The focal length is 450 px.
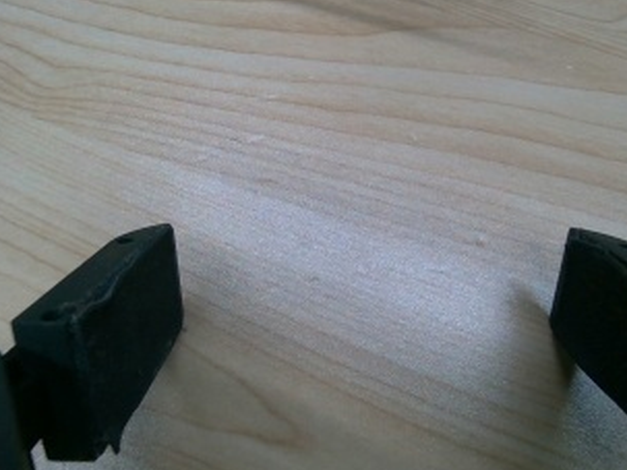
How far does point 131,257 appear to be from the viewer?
75 millimetres

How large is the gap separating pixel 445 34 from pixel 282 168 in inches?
2.80

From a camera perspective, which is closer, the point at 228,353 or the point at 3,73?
the point at 228,353

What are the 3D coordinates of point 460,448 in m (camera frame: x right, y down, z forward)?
(0.029, 0.043, 0.088)

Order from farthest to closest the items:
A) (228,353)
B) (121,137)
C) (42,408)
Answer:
(121,137)
(228,353)
(42,408)

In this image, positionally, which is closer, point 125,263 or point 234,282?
point 125,263

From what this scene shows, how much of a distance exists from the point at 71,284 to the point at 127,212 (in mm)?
50

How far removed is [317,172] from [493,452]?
0.247 ft

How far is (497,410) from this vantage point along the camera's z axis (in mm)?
91

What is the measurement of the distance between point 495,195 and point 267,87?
0.071m

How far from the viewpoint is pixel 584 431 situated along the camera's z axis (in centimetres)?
8.9

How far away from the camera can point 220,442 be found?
0.091 m

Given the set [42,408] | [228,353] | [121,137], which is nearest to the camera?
[42,408]

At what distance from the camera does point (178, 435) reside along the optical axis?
9.2 centimetres

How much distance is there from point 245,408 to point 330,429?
0.059ft

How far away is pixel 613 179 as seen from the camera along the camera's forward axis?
11.5 centimetres

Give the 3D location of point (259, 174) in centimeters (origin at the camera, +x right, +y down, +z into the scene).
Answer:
(-1.4, -1.6, 11.9)

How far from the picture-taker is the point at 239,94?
131 mm

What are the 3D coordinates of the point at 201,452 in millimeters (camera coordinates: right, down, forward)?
(-22, 43, 90)

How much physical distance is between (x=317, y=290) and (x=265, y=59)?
7.6 centimetres

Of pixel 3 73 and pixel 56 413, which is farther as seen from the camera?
pixel 3 73

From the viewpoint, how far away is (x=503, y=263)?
0.346 feet

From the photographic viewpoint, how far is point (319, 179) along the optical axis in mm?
117
